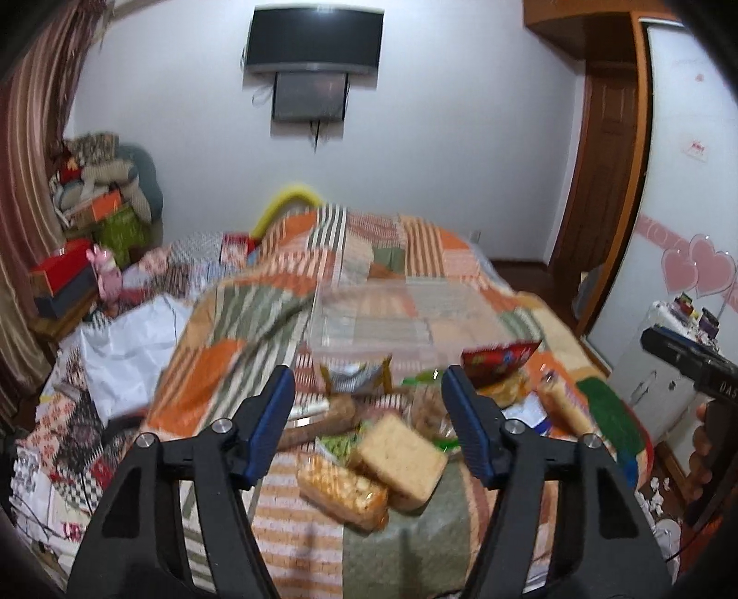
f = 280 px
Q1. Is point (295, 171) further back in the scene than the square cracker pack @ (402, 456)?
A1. yes

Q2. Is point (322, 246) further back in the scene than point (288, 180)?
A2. no

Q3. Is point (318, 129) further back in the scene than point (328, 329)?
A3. yes

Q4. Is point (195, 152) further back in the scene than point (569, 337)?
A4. yes

